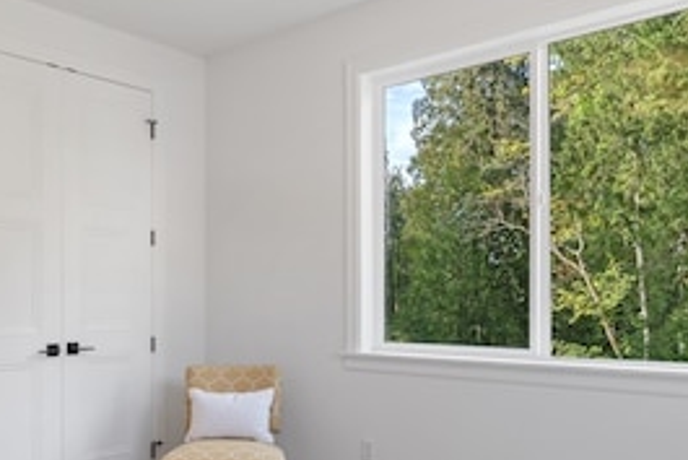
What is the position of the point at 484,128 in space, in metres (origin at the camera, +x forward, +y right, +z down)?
(3.52, 0.65, -0.47)

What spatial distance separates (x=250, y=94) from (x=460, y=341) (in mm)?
1913

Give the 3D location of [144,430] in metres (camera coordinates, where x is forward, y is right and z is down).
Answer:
(3.90, -1.18, 1.18)

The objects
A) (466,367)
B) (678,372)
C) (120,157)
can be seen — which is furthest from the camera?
(120,157)

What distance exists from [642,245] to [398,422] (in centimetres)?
136

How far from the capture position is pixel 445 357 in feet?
11.1

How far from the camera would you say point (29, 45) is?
352 cm

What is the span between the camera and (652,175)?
9.92 feet

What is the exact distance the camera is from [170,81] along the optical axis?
13.9ft

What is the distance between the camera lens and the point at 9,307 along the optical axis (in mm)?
3317

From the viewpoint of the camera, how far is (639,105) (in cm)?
311

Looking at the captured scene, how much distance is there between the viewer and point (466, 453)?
3188 millimetres

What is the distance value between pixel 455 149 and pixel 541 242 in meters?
0.67

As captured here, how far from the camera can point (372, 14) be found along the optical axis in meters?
3.72

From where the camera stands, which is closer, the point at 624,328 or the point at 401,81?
the point at 624,328

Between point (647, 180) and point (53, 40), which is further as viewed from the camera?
point (53, 40)

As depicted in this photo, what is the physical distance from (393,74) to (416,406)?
1696 millimetres

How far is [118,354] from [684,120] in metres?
2.97

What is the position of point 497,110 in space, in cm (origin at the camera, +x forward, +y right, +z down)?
(348, 70, -54)

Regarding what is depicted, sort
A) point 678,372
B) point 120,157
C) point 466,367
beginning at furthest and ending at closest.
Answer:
point 120,157 → point 466,367 → point 678,372

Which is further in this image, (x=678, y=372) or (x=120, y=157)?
(x=120, y=157)

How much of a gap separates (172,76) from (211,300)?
1.38 meters

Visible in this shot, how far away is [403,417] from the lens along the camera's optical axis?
11.2 ft
